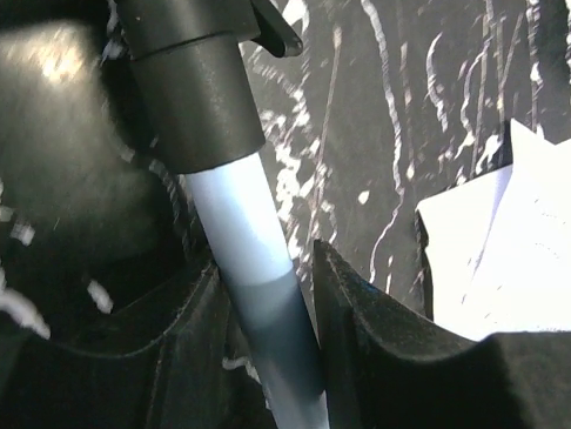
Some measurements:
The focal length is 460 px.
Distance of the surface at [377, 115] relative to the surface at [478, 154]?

Best guess: 0.068 m.

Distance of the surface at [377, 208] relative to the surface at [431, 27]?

Best guess: 0.077 m.

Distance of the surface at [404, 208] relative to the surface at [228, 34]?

Best guess: 0.116 m.

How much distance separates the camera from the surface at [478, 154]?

Estimated at 0.216 m.

